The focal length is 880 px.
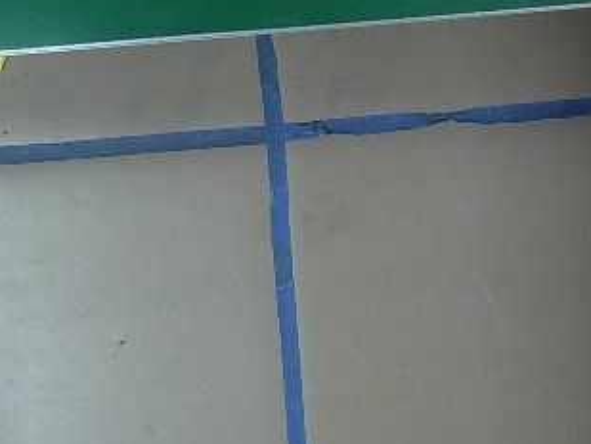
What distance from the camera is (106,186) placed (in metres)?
0.484

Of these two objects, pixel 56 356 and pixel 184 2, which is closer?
pixel 184 2

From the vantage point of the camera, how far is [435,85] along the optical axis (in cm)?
48.1

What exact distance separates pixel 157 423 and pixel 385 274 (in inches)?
6.09

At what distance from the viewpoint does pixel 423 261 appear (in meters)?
0.495

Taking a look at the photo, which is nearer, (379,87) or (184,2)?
(184,2)

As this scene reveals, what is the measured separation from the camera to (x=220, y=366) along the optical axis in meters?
0.501

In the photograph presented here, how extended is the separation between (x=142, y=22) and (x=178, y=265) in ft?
0.493

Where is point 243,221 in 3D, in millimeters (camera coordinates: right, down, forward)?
(-29, -1, 489)

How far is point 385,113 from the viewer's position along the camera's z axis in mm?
482

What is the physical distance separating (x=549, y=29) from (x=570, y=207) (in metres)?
0.097

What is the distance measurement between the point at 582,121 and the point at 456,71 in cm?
7.4

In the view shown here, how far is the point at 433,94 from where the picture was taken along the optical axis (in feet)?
1.580

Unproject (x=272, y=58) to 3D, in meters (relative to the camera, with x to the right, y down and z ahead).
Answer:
(-0.012, -0.089, 0.476)

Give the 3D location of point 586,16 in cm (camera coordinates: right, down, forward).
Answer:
(15.5, -11.0, 47.8)

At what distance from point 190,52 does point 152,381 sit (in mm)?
186

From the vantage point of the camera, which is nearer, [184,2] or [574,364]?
[184,2]

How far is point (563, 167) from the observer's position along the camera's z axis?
1.606ft

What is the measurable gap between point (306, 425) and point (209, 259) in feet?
0.362

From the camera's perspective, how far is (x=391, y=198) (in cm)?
48.9

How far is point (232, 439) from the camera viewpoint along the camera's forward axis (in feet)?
1.665
